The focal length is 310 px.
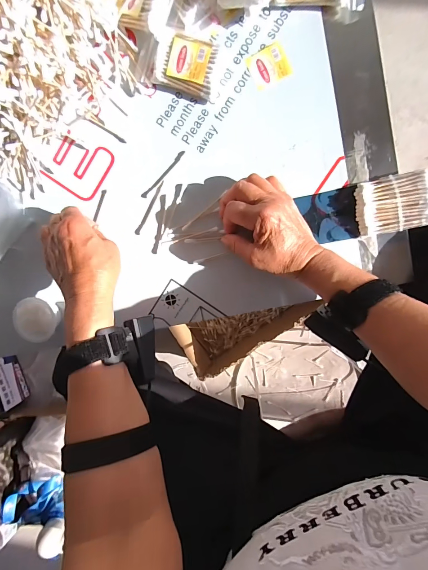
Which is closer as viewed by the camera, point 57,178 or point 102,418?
point 102,418

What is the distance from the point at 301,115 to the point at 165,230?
209 millimetres

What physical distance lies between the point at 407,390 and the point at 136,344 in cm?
26.5

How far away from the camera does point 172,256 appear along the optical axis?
0.388 meters

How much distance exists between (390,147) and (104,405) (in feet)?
1.332

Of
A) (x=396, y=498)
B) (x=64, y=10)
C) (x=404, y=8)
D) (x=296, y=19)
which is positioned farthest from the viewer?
(x=404, y=8)

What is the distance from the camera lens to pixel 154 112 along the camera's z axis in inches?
14.60

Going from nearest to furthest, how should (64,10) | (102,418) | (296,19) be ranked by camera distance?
1. (102,418)
2. (64,10)
3. (296,19)

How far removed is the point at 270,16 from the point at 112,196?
275 millimetres

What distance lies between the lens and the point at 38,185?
387 mm

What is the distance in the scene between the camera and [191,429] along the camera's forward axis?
0.391 meters

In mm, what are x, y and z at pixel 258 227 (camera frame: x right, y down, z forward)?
(46, -59, 320)

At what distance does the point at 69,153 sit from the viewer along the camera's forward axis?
1.252 ft

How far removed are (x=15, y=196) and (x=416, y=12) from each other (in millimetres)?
990

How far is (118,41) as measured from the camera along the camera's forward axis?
0.358 m

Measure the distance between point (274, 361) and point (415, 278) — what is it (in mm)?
541

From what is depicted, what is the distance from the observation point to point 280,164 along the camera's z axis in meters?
0.369

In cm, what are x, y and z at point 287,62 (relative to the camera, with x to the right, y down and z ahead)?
(8.4, -25.5, 35.4)

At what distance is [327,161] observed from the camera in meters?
0.363

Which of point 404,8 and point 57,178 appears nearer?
point 57,178

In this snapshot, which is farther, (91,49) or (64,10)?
(91,49)

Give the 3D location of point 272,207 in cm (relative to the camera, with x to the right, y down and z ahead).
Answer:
(6.0, -8.0, 31.7)

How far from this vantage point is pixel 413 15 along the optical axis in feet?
2.474
